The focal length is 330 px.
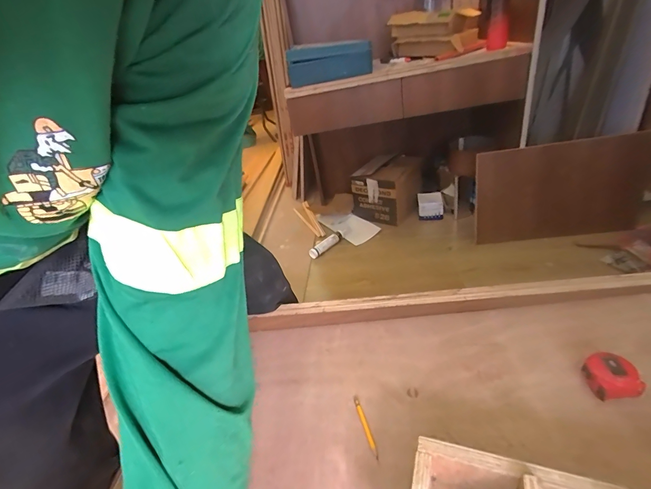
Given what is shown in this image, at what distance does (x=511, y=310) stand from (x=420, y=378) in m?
0.255

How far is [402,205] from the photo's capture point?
166.1cm

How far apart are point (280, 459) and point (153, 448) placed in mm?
331

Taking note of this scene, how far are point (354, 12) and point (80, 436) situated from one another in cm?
185.5

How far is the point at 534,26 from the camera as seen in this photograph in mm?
1072

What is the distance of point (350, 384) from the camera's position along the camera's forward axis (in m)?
0.596

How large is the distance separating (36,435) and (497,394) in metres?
0.629

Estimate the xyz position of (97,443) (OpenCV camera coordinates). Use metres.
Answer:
(-0.311, 0.272, 0.448)

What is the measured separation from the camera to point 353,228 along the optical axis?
1.768 metres

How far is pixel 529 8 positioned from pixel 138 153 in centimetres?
133.5

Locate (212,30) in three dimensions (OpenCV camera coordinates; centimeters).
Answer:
(-6.1, -11.7, 17.9)

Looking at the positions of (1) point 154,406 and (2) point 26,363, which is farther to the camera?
(2) point 26,363

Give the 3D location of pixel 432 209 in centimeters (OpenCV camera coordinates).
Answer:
(53.8, -17.6, 164.6)

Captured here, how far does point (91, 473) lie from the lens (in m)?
0.424

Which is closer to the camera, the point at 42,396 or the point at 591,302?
the point at 42,396

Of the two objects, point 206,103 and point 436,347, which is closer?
point 206,103

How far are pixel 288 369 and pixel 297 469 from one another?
0.183m

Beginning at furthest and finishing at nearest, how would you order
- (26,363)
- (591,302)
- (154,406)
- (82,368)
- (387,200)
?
(387,200) > (591,302) > (82,368) > (26,363) > (154,406)

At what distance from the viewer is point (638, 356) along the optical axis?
1.729 feet

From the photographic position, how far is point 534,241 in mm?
1431

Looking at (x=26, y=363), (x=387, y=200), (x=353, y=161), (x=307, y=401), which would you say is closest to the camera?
(x=26, y=363)

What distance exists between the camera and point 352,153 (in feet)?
6.083

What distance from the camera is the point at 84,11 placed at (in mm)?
148
